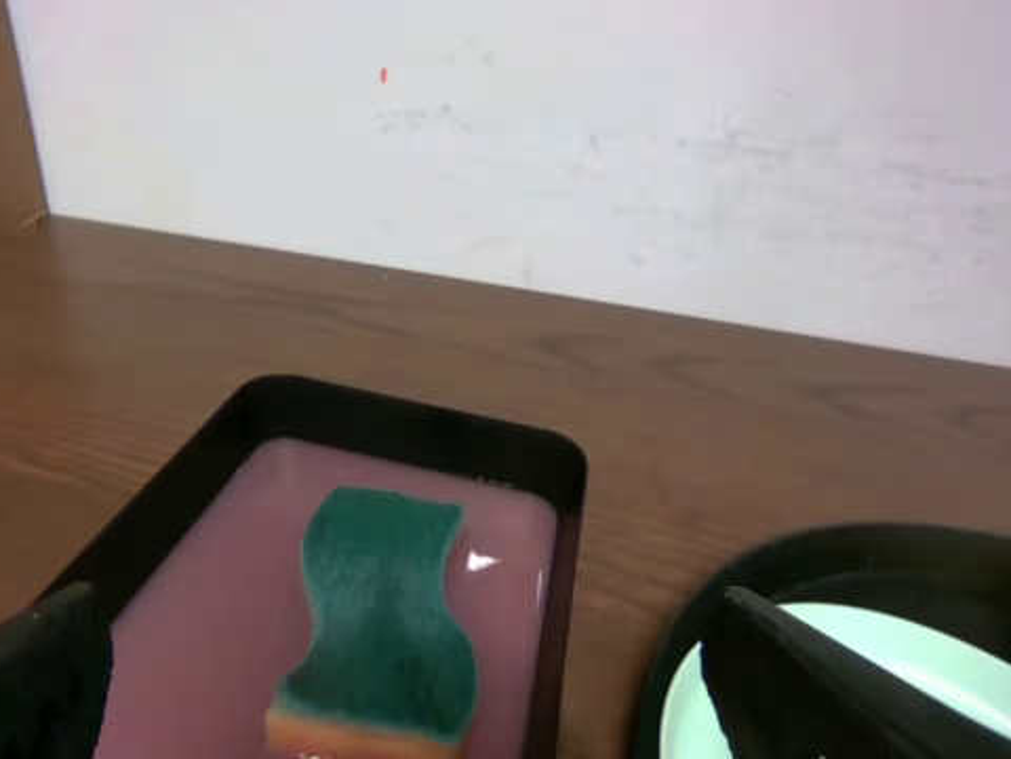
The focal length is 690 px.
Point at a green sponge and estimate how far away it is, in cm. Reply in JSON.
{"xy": [373, 698], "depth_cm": 23.3}
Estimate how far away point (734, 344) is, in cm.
54.2
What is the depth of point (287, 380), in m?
0.378
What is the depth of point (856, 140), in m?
0.481
